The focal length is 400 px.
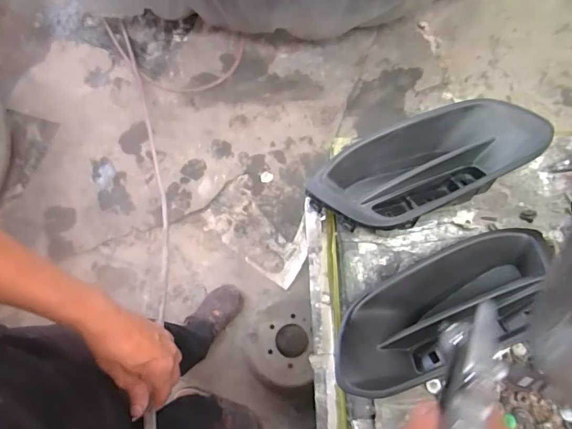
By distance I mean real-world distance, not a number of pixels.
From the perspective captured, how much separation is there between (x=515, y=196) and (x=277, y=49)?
1205mm

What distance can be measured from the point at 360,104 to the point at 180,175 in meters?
0.695

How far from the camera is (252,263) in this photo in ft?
4.269

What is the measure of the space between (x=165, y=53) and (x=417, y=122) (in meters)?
1.305

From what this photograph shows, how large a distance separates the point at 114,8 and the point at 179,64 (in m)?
0.292

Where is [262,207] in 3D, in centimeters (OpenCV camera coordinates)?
(-8.0, -2.4, 137.3)

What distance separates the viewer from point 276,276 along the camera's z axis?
131.9 centimetres

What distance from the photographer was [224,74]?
5.101 ft

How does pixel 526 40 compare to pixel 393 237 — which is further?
pixel 526 40

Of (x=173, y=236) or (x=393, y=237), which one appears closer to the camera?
(x=393, y=237)

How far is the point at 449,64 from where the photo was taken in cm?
149.8

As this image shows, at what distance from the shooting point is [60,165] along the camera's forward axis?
4.649 feet

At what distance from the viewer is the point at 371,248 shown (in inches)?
21.42

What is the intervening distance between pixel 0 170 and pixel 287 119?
1.020 m

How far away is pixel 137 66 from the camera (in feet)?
5.079

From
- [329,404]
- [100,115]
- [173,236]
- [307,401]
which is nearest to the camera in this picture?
[329,404]

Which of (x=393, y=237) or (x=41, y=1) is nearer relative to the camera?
(x=393, y=237)

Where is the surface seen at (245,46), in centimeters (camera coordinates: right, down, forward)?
(-15.5, -65.0, 155.7)

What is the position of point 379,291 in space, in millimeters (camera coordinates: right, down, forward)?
(115, 94, 493)

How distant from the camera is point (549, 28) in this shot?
1510 mm

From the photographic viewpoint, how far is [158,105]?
4.945 ft

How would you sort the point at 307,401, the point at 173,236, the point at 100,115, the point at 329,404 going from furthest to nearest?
the point at 100,115 > the point at 173,236 > the point at 307,401 > the point at 329,404

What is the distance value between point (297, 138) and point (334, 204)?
38.45 inches
